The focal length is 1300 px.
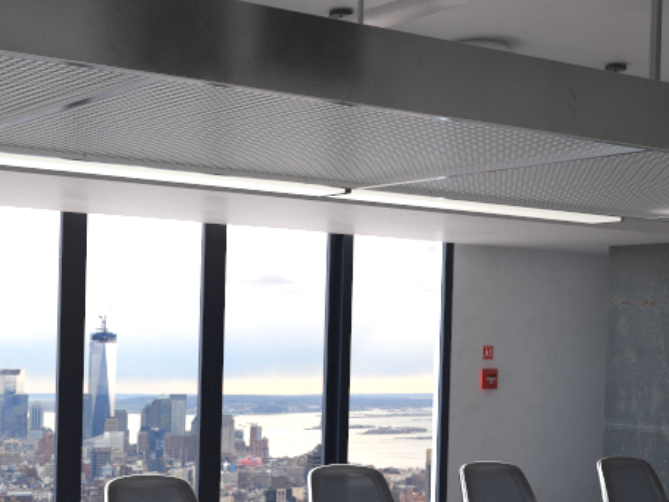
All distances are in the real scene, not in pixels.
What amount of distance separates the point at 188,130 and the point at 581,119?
1077 millimetres

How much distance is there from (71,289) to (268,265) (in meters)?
1.67

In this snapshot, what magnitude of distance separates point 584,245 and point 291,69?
7.90 metres

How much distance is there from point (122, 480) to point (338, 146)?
6.05 feet

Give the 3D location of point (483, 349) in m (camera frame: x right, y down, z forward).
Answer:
(1.23, 0.83, 11.04)

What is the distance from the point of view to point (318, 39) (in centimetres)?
312

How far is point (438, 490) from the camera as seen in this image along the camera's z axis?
35.1 feet

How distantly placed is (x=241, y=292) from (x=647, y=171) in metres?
5.50

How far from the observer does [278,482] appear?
9.82 meters

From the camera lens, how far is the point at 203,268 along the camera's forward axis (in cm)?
947

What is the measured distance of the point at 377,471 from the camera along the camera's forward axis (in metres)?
5.96

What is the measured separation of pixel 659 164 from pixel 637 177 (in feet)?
1.11

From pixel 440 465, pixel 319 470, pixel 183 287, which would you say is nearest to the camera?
pixel 319 470

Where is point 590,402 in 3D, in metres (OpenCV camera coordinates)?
(2.26, 1.35, 11.83)

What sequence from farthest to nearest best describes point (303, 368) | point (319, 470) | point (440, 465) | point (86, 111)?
point (440, 465) > point (303, 368) > point (319, 470) > point (86, 111)

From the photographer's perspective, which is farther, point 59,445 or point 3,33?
point 59,445

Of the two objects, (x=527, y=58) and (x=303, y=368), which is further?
(x=303, y=368)

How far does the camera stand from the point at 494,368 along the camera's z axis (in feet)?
36.3

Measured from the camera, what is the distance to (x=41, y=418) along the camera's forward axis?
863 cm

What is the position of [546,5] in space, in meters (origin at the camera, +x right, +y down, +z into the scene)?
(0.99, -1.16, 6.47)

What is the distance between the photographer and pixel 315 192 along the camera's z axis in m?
6.43

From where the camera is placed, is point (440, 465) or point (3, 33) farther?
point (440, 465)

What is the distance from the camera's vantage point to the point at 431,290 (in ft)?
35.3
